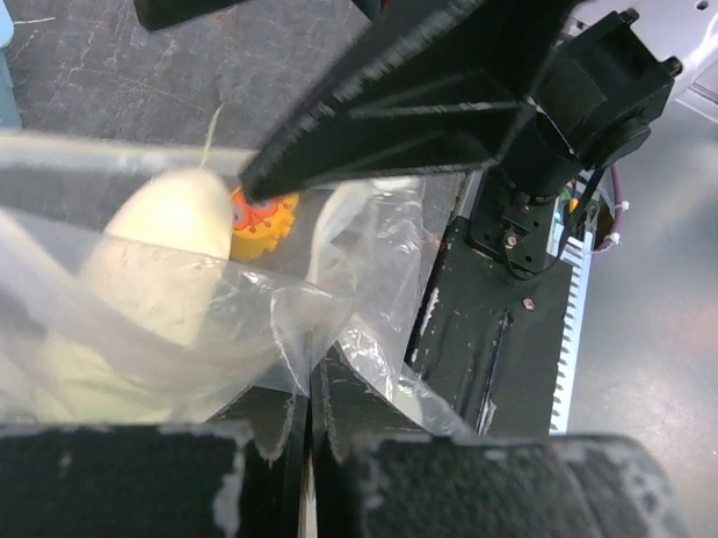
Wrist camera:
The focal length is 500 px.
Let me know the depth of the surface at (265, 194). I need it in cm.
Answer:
roughly 14.1 centimetres
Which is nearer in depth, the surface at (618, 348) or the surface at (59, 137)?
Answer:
the surface at (59, 137)
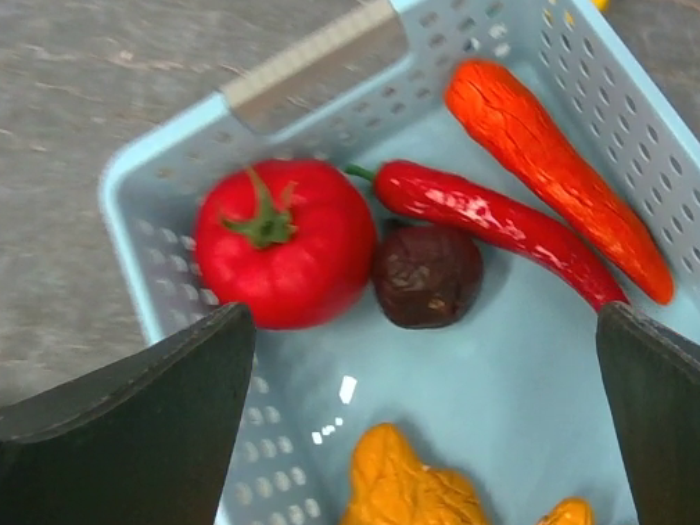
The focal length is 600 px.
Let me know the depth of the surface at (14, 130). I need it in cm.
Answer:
roughly 40.3 centimetres
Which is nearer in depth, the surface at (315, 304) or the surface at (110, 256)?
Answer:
the surface at (315, 304)
